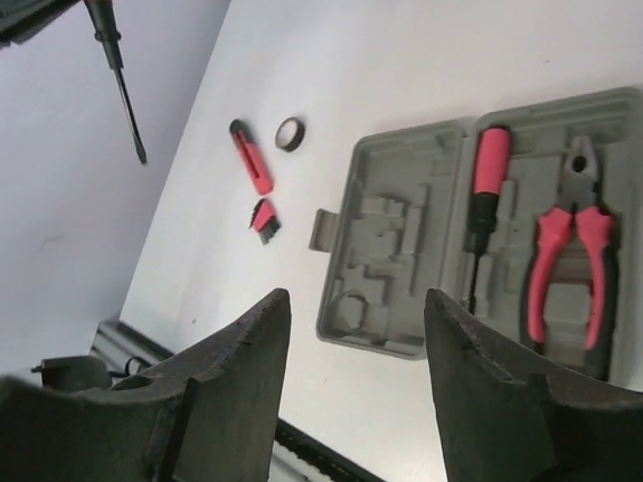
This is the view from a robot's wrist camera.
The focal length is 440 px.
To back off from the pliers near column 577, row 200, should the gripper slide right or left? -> left
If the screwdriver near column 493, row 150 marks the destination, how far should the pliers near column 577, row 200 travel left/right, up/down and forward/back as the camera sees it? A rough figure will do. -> left: 4 centimeters, up: 4 centimeters, forward: 5 centimeters
